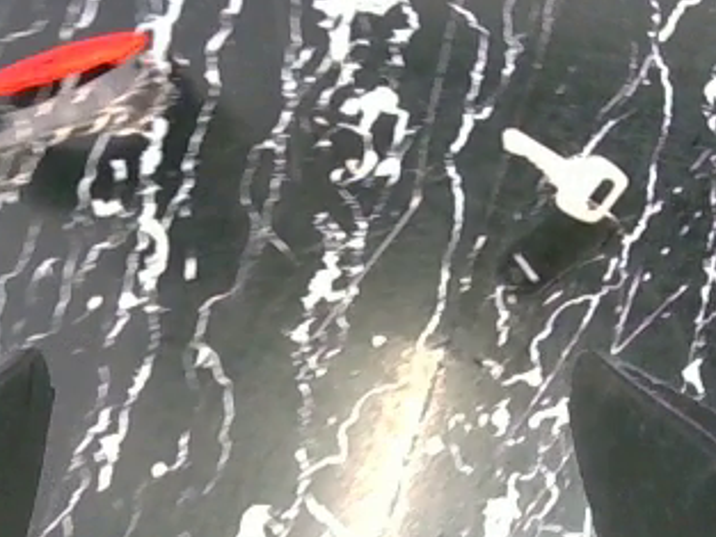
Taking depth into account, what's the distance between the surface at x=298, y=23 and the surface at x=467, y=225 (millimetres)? 128 mm
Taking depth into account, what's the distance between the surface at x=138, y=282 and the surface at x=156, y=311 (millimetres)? 19 mm
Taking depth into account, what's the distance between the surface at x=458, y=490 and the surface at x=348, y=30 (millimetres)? 204 mm
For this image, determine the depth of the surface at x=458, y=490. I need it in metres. 0.358 m
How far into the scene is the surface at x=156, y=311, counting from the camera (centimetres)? 42.8 cm
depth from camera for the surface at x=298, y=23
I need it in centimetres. 41.3 cm
